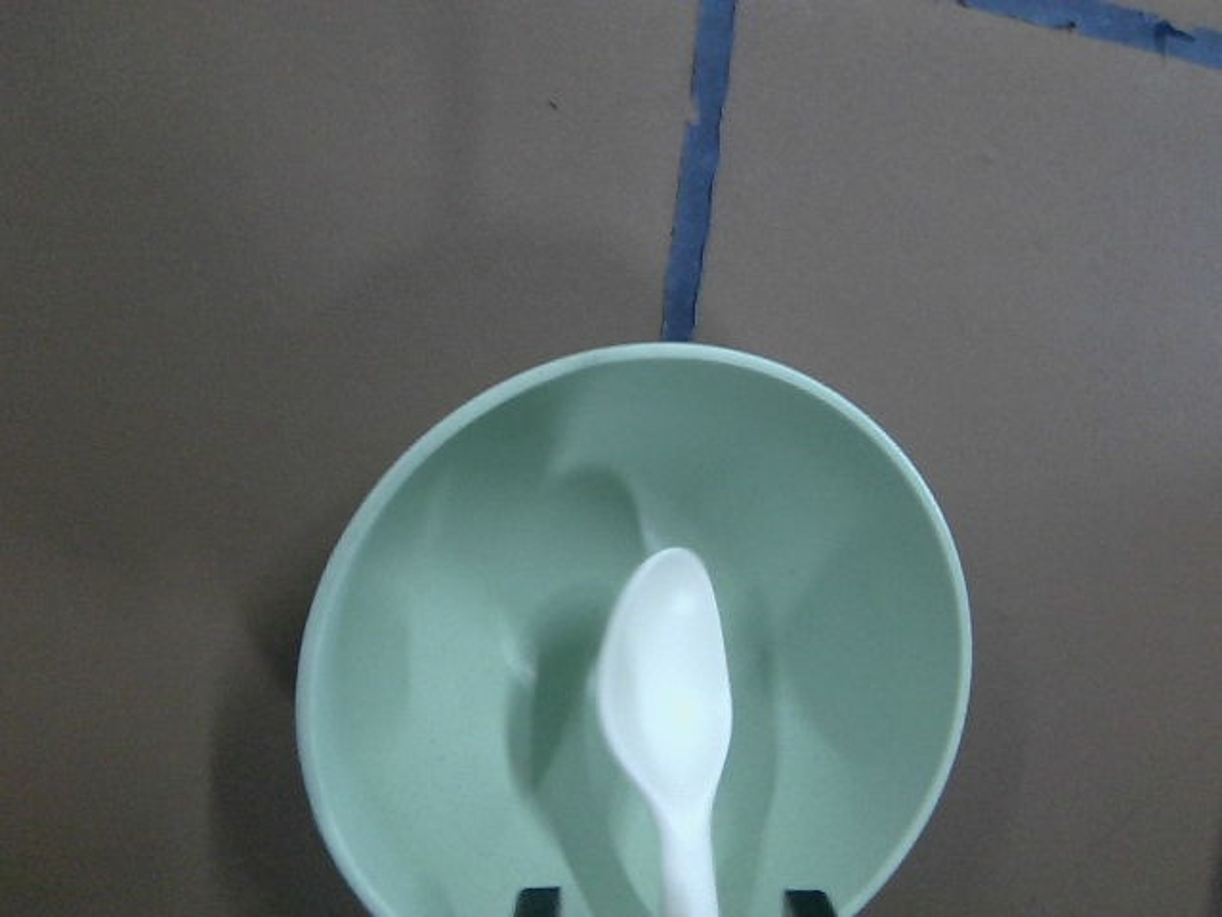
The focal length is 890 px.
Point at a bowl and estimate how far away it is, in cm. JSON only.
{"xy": [440, 554], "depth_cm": 19.4}
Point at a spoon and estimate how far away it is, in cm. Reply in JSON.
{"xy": [669, 686], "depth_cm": 18.6}
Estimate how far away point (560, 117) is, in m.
0.210
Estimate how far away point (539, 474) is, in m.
0.199
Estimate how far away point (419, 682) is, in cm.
19.5
